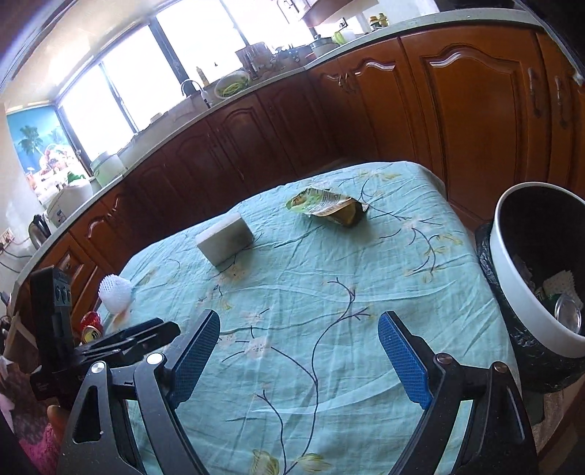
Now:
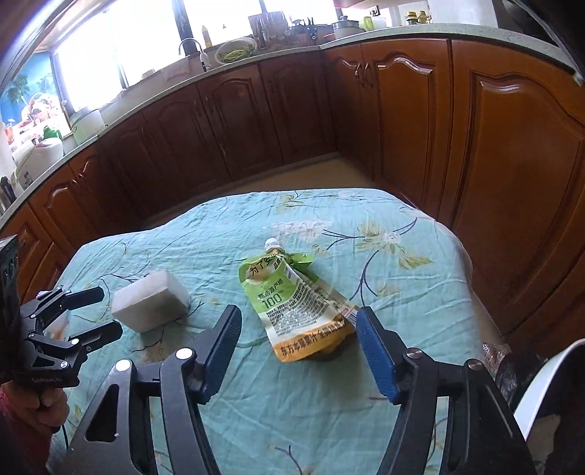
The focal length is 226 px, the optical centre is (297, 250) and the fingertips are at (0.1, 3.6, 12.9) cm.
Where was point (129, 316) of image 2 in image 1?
[210, 246]
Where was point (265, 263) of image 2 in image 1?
[302, 194]
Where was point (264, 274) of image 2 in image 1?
[302, 200]
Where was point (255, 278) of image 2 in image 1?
[297, 204]
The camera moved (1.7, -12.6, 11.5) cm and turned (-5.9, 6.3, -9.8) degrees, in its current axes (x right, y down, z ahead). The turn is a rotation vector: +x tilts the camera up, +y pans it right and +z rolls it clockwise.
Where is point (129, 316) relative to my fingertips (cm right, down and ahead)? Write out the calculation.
Same point in image 1: (210, 246)
Lens distortion: too large to triangulate
Depth ≈ 17.0 cm
Right of the camera ≈ -16.6 cm
Down from the camera ≈ 6.5 cm
Offset = (right, down, depth) - fingertips = (-16.6, 6.5, 17.0) - (0.1, 3.6, 12.9) = (-16.7, 2.9, 4.1) cm
If I closed now, would that point be between the fingertips? no
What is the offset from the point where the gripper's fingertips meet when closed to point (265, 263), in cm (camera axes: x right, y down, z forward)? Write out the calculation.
Same point in image 1: (302, 194)
Lens distortion: small
With the camera's turn undone = (302, 194) rotated by (5.9, -6.3, 9.8) degrees = (289, 168)
Disparity in y = 168 - 263 = -95 px
Pixels from centre = 168 - 250 = -82 px
Depth = (focal length × move down - pixels from centre × move ahead) / disparity = (226 × (-12.6) - (-82) × 11.5) / (-95) = (-2847.6 - (-943)) / (-95) = -1904.6 / (-95) = 20.0 cm
Right of the camera = (x - centre x) × depth / focal length = (265 - 297) × 20.0 / 226 = -2.8 cm
Down from the camera = (y - centre y) × depth / focal length = (263 - 250) × 20.0 / 226 = 1.2 cm
Offset = (right, down, depth) - fingertips = (-2.8, 1.2, 20.0) - (0.1, 3.6, 12.9) = (-2.9, -2.4, 7.1) cm
If I closed now, would that point be between the fingertips? no
